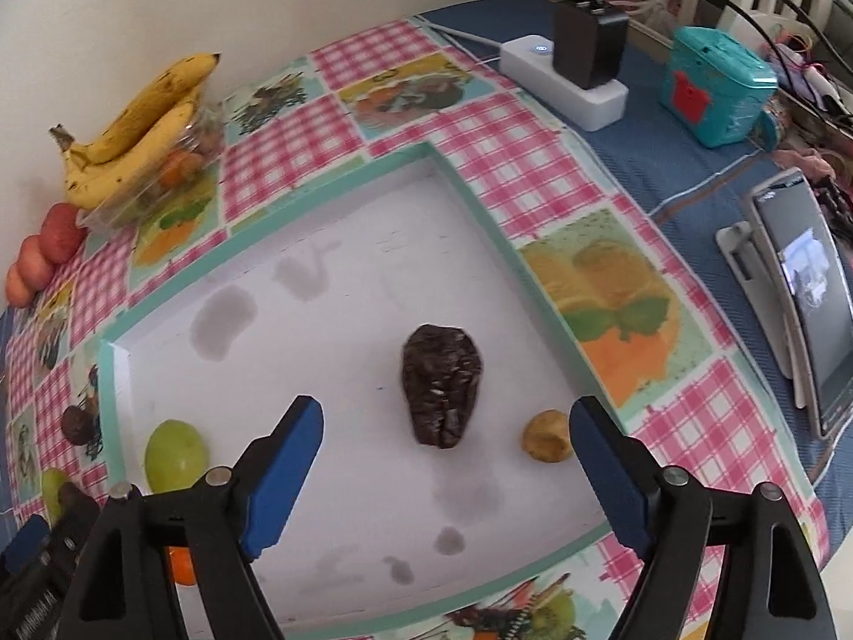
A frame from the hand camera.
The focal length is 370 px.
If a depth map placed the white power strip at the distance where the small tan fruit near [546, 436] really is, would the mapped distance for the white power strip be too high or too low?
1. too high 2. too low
2.
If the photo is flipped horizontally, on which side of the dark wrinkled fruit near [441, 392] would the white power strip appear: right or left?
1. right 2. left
2.
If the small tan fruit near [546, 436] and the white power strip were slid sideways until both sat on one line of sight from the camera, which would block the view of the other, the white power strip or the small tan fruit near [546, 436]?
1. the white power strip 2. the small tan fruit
2.
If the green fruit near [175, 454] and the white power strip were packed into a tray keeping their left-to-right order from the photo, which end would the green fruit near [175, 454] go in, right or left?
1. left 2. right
1.
